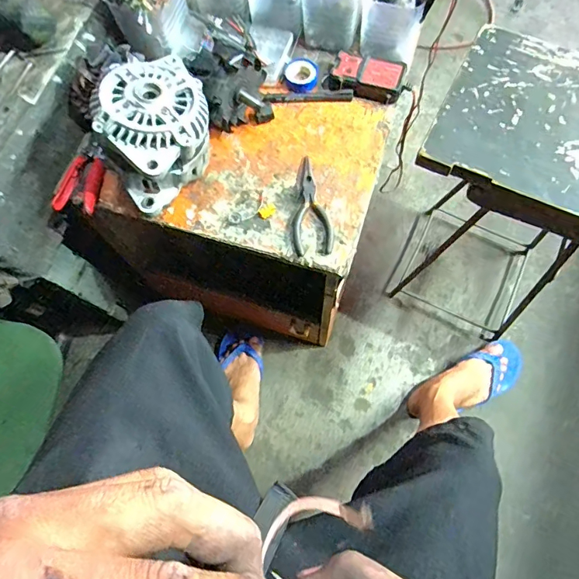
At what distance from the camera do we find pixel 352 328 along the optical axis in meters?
1.05

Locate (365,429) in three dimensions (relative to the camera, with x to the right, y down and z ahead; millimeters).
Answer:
(171, 317, 985)

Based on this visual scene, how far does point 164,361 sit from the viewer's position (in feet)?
1.58

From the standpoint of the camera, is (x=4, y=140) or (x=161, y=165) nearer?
(x=161, y=165)

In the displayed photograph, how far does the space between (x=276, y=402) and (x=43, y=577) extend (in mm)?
905

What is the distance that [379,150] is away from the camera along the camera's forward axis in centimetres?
63.2

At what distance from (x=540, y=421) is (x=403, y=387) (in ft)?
1.05

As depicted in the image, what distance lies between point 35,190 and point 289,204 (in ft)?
1.20

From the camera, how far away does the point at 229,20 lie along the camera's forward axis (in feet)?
2.31

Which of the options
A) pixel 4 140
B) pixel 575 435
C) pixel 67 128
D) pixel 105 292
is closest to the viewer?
pixel 4 140

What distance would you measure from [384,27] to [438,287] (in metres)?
0.63

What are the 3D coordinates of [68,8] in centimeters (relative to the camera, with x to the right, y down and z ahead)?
(-33.7, -42.8, 66.4)

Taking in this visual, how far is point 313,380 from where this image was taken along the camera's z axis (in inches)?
40.23

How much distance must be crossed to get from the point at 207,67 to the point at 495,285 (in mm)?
858

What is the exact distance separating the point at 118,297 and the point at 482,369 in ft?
2.63

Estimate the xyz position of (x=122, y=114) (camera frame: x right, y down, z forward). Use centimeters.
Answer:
(-19.4, -20.3, 50.4)

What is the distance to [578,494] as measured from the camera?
94.0 cm

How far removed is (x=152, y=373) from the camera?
1.542 ft

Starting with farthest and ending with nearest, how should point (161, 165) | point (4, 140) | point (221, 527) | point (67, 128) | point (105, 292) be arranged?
point (105, 292)
point (67, 128)
point (4, 140)
point (161, 165)
point (221, 527)

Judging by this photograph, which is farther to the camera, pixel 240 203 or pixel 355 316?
pixel 355 316

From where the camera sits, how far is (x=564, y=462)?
0.97 metres

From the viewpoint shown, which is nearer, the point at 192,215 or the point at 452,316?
the point at 192,215

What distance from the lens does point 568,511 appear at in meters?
0.93
